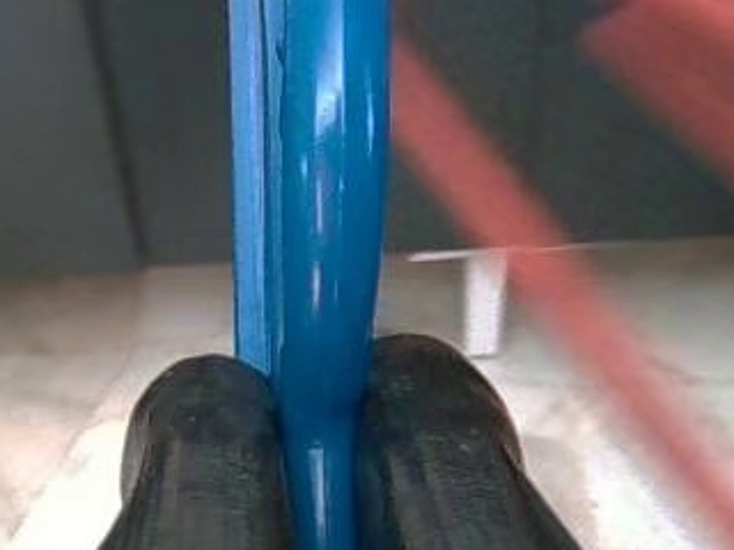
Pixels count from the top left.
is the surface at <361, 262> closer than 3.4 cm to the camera No
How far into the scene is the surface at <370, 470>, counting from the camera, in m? Approximately 0.075 m
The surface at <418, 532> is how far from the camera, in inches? Approximately 2.6 in
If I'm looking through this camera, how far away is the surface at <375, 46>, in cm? Approximately 7.8 cm
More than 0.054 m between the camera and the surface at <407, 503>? Yes
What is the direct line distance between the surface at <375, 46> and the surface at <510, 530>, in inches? Approximately 1.6 in
